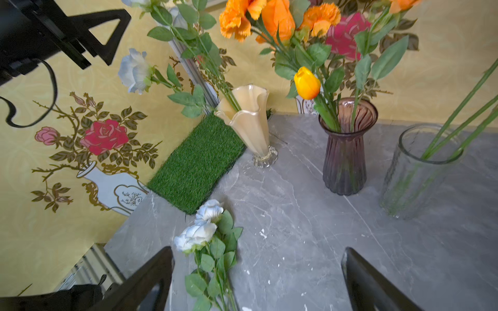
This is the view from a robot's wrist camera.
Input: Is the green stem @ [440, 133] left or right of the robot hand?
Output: Right, no doubt.
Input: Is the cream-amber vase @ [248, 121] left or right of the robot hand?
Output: Left, no doubt.
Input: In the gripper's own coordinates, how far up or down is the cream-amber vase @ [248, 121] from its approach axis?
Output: Move the gripper 3.2 cm down.
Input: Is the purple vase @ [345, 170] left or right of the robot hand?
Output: Right, no doubt.
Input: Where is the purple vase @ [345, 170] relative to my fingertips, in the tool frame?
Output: Go 19.1 cm right, 10.4 cm down and 26.2 cm forward.
